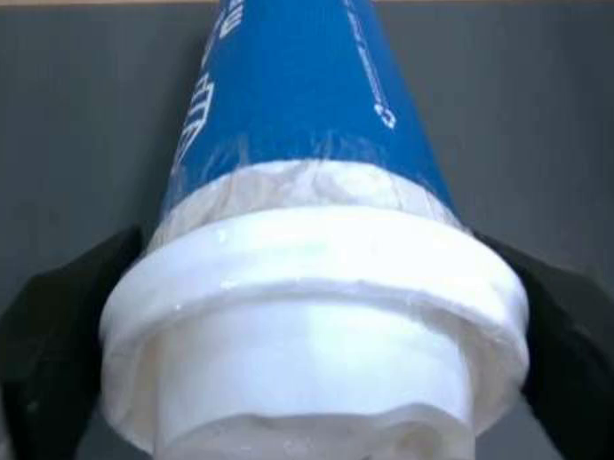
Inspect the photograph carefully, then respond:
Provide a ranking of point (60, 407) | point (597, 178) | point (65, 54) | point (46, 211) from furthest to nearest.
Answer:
point (597, 178)
point (65, 54)
point (46, 211)
point (60, 407)

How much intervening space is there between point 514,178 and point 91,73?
17.9 cm

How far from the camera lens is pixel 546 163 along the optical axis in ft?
0.637

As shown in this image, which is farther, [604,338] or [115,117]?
[115,117]

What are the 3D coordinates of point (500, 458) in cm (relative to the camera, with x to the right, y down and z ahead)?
(6.2, 5.6, 14.6)

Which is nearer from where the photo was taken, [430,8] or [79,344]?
[79,344]

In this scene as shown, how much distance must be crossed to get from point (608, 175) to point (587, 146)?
12mm

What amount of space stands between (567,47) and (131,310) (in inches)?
9.02

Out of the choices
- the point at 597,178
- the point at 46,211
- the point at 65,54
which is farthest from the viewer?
the point at 597,178

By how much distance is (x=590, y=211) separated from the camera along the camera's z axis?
18.9cm

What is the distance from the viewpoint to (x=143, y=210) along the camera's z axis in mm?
154

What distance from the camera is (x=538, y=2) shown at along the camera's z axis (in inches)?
9.13

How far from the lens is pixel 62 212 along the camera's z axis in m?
0.147

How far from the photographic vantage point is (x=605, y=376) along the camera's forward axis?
83 millimetres

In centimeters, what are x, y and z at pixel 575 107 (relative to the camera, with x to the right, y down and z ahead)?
(12.2, -4.2, 20.9)

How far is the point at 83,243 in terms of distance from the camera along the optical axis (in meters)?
0.144

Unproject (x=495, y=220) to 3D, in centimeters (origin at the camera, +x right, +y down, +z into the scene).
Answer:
(7.4, -0.3, 17.9)

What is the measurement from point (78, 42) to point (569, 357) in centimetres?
18.8

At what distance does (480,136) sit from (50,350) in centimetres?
17.5

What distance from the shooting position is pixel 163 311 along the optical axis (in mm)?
73

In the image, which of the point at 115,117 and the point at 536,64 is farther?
the point at 536,64

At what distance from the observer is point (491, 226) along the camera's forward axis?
178 mm

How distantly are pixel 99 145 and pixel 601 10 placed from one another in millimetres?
253
